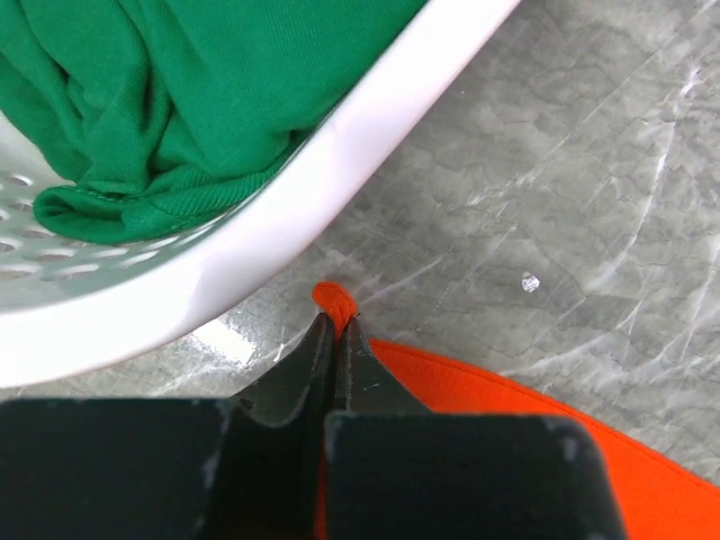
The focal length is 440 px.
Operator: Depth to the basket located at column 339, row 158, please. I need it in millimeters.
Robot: roughly 61 millimeters
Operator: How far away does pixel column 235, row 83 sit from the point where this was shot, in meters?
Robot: roughly 0.081 meters
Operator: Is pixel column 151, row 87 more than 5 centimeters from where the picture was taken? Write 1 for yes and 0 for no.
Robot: 1
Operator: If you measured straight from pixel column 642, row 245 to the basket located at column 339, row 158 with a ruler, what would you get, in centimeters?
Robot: roughly 14.3 centimeters
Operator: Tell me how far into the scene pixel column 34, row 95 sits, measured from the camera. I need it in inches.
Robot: roughly 4.8 inches
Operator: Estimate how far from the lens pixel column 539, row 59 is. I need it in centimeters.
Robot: roughly 14.7 centimeters
